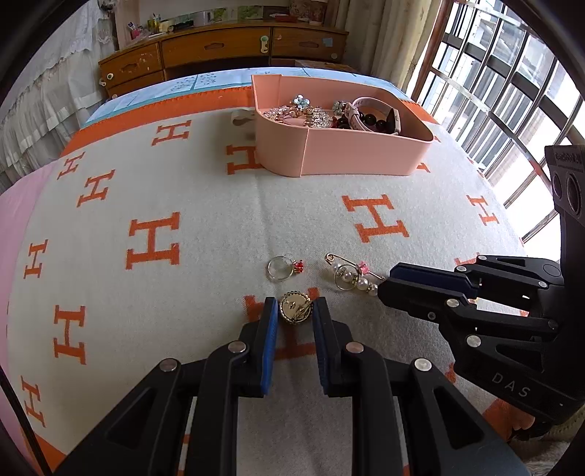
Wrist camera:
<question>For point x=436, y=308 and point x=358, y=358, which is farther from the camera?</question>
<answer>point x=436, y=308</answer>
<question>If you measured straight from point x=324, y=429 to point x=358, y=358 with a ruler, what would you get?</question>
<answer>68 millimetres</answer>
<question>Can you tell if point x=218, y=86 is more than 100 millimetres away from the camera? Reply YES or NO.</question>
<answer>YES</answer>
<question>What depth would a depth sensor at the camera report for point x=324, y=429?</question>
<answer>96 millimetres</answer>
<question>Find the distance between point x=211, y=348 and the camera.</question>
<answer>114 millimetres</answer>
